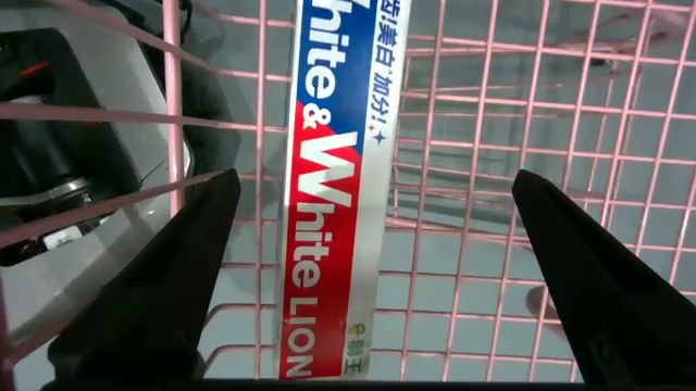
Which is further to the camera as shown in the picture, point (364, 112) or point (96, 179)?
point (96, 179)

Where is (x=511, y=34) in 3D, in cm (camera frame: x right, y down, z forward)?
(34.7, -32.9, 71.3)

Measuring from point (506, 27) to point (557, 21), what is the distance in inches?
3.84

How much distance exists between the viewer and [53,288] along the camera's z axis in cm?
60.4

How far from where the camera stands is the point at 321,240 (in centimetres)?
12.1

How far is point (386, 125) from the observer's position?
0.404ft

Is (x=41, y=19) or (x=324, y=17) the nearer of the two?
(x=324, y=17)

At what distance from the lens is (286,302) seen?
0.398ft

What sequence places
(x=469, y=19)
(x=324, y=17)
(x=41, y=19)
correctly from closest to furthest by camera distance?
(x=324, y=17) < (x=41, y=19) < (x=469, y=19)

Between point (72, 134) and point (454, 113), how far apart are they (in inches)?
26.65

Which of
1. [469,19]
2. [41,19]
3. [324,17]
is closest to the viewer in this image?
[324,17]

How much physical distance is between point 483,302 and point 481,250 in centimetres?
12.3

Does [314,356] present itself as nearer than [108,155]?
Yes

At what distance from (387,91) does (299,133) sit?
34 millimetres

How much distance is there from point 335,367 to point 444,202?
681 mm

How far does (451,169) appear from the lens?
0.766 metres

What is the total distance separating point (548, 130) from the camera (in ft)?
2.411

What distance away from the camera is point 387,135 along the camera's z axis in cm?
12.4

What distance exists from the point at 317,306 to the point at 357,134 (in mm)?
61

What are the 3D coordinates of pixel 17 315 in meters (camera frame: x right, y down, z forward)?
(-0.534, 0.197, 0.609)

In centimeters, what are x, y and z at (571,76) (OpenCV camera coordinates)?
(46.8, -24.4, 71.4)

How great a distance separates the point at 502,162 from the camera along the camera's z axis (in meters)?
0.757

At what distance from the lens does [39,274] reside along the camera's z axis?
23.71 inches
